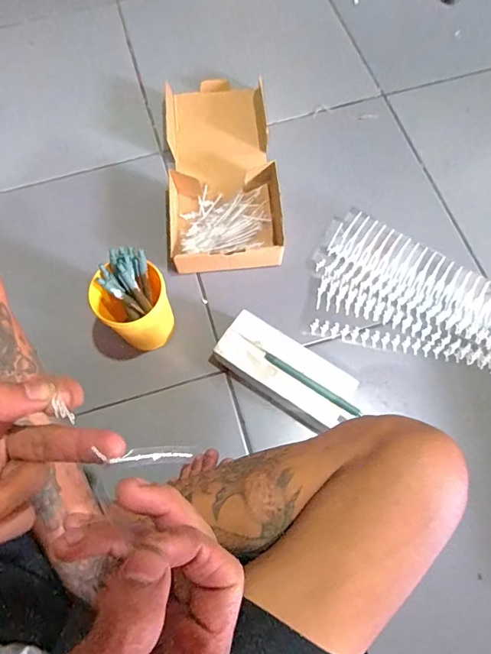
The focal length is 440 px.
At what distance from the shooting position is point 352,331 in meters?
0.63

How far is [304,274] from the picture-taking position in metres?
0.66

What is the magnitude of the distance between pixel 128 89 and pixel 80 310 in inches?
17.39

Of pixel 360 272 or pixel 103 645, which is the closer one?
pixel 103 645

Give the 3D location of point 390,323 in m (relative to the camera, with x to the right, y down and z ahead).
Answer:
(0.205, -0.005, 0.628)

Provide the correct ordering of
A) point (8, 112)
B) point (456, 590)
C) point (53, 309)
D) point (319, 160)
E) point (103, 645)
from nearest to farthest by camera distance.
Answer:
point (103, 645)
point (456, 590)
point (53, 309)
point (319, 160)
point (8, 112)

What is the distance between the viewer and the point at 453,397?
23.12 inches

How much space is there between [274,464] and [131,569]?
279 mm

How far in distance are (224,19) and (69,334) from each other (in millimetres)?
665

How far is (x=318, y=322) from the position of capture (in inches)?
25.01

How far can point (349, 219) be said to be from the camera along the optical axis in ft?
2.27

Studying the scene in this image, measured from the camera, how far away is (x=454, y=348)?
2.006 feet

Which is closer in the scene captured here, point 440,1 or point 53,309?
point 53,309

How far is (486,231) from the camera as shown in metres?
0.68

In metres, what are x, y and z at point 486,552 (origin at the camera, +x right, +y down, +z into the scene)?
(0.284, 0.266, 0.523)

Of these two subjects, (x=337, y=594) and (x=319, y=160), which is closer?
(x=337, y=594)

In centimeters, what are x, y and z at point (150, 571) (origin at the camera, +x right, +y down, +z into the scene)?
(-3.8, 9.8, 17.9)

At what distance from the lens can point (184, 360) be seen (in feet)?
2.05

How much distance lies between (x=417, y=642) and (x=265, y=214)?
0.59 meters

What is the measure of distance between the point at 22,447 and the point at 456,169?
0.74 m

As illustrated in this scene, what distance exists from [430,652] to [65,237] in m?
0.73

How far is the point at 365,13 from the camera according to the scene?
33.22 inches

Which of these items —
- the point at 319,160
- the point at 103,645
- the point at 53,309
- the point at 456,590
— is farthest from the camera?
the point at 319,160
